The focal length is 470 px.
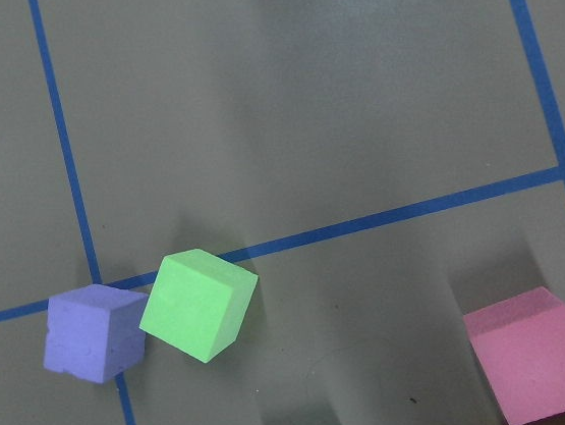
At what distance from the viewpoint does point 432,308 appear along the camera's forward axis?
35.7 centimetres

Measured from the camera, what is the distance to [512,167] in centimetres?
33.8

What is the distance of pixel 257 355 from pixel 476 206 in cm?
21.3

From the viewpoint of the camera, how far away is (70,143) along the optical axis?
44.4 cm

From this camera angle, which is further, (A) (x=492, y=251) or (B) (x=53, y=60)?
(B) (x=53, y=60)

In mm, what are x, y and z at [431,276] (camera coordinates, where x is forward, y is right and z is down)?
(356, 113, 49)

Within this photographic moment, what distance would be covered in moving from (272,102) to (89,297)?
22.5cm

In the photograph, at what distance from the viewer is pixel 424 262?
357mm

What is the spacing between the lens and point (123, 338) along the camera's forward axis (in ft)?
1.294

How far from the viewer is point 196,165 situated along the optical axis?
1.338 ft

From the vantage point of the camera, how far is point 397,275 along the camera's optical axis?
36.3cm

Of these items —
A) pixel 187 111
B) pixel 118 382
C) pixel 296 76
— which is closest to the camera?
pixel 296 76

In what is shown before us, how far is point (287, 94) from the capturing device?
383mm

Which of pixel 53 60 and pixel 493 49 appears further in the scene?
pixel 53 60

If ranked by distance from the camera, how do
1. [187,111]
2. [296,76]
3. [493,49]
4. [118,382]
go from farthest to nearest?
[118,382], [187,111], [296,76], [493,49]

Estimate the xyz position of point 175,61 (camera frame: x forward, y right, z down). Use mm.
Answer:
(410, -94, -132)

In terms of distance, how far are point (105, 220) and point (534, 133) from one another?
14.36 inches

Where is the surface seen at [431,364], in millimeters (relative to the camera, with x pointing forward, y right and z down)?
(359, 113, 116)

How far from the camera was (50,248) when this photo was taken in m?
0.455

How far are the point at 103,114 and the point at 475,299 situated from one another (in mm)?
355

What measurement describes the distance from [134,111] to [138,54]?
0.167ft

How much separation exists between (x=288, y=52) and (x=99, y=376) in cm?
30.1

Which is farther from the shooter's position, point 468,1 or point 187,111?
point 187,111
